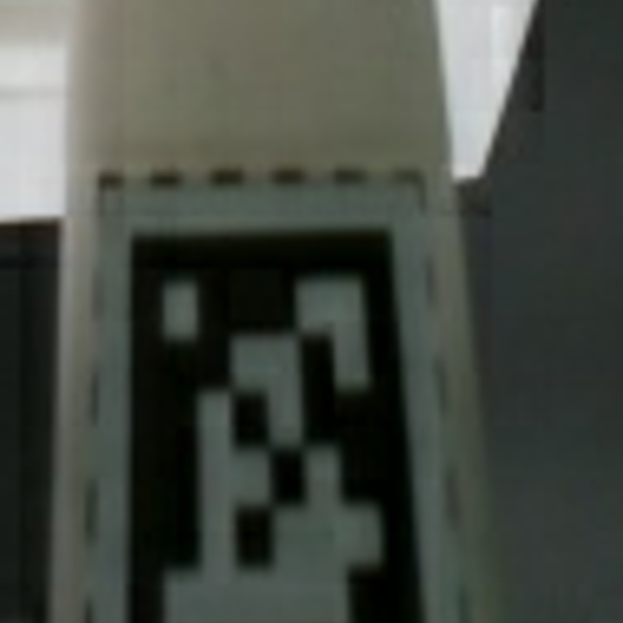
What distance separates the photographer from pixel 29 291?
0.250 meters

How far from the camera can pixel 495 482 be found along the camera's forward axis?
1.098 ft

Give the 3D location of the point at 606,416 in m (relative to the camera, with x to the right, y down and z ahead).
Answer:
(0.087, 0.017, 0.325)

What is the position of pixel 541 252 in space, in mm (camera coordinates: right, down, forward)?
(59, -9, 277)

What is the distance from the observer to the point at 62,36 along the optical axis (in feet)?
0.574

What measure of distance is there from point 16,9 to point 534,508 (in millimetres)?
220

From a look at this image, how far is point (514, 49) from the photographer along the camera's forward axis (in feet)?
0.634

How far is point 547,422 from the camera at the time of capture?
32.1 cm

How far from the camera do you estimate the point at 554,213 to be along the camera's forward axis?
26.9 cm

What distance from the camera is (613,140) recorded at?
0.851 feet

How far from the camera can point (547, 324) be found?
0.294 metres

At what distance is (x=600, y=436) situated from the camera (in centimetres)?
33.0

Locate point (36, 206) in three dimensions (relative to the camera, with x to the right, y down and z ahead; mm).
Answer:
(-52, -11, 191)
